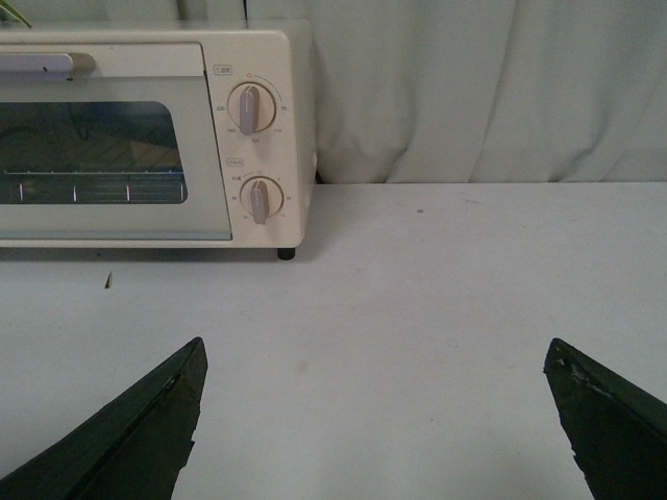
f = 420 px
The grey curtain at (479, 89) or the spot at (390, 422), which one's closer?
The spot at (390, 422).

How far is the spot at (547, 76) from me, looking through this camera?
About 490mm.

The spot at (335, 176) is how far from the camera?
About 560mm.

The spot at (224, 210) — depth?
About 359mm.

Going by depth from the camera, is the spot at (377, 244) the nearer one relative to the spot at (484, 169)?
Yes.

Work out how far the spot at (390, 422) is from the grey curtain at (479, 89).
About 408mm.

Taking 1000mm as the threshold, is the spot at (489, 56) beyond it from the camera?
No.

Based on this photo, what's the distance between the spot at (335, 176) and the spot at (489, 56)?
About 232mm.

